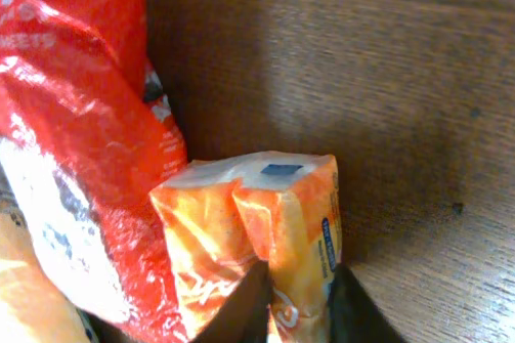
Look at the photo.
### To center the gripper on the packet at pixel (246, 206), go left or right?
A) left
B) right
A

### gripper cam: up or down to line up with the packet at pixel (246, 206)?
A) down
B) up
B

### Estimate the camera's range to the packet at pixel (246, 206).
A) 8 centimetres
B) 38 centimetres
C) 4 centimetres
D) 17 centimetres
A

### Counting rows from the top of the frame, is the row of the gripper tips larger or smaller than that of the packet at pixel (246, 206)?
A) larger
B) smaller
A

